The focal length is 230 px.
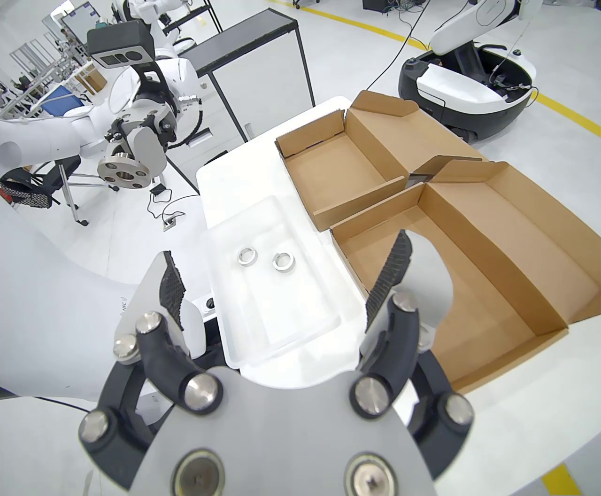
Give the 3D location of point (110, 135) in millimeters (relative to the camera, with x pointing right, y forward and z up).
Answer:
(-237, 285, 136)

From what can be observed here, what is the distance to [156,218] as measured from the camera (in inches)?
76.74

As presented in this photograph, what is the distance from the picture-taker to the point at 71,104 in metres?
2.549

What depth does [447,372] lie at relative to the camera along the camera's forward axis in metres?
0.334

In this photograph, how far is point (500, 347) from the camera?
0.329 meters

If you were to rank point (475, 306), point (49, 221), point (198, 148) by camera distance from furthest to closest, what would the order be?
point (49, 221) → point (198, 148) → point (475, 306)

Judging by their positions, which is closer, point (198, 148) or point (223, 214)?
point (223, 214)

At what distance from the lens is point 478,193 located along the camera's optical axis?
47.0 cm

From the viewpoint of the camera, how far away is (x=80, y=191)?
2662 mm

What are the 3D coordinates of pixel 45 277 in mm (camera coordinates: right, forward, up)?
(-347, 300, -55)

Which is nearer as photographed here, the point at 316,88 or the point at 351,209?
the point at 351,209

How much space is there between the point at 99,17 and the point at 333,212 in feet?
18.490

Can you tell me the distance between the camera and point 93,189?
2575 millimetres

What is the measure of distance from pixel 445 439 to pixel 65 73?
5.823 meters

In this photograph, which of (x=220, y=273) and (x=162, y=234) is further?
(x=162, y=234)

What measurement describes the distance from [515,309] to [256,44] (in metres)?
1.086

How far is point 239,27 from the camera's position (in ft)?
3.110

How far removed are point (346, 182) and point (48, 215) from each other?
3800 mm

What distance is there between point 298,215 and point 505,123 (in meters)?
1.568

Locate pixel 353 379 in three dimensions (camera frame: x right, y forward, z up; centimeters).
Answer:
(1.7, 6.0, -3.8)

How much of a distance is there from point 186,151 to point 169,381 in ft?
3.922

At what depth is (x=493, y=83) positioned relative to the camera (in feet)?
3.993

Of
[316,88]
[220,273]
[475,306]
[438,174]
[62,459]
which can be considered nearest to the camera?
[475,306]
